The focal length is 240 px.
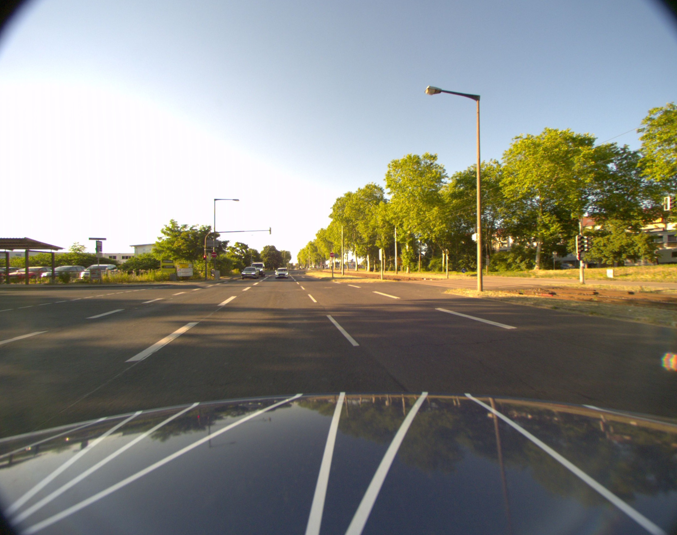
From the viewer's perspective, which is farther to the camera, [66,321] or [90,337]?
[66,321]

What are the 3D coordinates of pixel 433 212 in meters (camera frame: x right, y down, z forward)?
(13.63, -7.85, 34.66)

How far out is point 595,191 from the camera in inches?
1422

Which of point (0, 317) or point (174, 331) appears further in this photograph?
point (0, 317)

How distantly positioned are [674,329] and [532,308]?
326 cm

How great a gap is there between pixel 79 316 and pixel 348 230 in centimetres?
5461

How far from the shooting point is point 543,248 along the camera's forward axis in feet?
123

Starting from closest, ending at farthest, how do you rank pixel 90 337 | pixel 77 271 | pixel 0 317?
pixel 90 337
pixel 0 317
pixel 77 271

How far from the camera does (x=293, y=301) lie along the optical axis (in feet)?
38.2

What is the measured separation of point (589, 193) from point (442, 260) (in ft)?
100.0

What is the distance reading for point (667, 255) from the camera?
3244cm

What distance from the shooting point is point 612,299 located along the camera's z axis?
11.1 metres

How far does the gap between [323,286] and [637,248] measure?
37715 millimetres

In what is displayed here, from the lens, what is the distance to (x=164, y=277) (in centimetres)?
2466

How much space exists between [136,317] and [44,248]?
70.2 feet

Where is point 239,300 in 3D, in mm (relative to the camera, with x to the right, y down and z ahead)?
(-4898, 1618, 12171)

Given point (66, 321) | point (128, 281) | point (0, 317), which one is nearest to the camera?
point (66, 321)

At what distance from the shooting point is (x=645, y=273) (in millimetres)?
23056

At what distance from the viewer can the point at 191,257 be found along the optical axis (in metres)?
29.5

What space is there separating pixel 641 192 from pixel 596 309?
39.8 m

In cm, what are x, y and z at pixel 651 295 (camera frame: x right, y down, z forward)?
(1497, 136, 1135)

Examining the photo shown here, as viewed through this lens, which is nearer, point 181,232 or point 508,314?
point 508,314

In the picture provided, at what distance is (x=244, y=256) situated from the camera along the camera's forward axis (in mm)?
66713
